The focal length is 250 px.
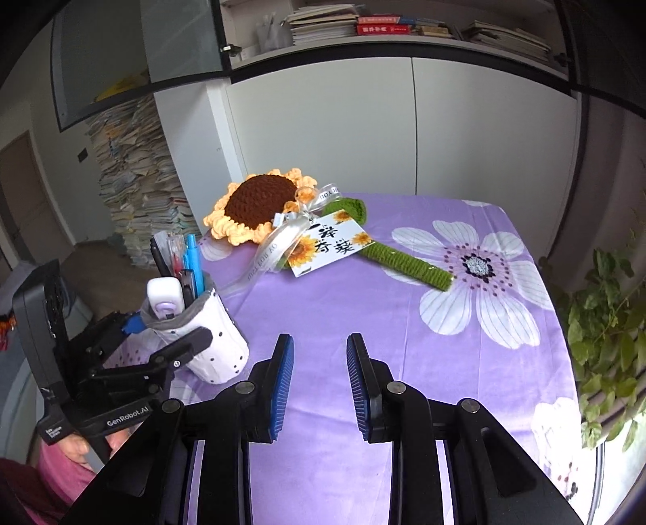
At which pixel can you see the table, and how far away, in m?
(404, 323), 0.245 m

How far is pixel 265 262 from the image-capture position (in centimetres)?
30.7

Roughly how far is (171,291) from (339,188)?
0.632 metres

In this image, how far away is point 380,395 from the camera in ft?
0.235

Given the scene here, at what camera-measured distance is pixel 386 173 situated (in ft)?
2.070

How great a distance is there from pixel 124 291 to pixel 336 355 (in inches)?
64.10

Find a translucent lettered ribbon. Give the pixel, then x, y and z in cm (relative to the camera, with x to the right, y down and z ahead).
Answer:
(271, 253), at (-6.2, -2.9, 30.4)

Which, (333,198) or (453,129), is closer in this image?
(333,198)

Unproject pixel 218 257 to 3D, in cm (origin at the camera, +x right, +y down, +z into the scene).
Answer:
(-17.0, -3.2, 38.8)

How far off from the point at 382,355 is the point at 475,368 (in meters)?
0.093

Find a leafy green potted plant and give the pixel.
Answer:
(602,323)

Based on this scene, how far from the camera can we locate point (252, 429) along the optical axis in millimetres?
64

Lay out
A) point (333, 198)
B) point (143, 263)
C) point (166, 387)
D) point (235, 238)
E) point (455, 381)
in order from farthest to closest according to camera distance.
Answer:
point (143, 263) → point (333, 198) → point (235, 238) → point (455, 381) → point (166, 387)

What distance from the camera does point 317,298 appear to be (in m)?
0.288

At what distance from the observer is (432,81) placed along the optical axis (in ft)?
1.374

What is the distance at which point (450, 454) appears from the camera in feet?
0.171

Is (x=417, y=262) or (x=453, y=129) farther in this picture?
(x=453, y=129)

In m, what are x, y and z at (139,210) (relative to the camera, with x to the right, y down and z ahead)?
(-0.968, -0.351, 1.043)

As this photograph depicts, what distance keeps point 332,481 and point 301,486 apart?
24mm

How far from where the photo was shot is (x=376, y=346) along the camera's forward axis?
0.230m
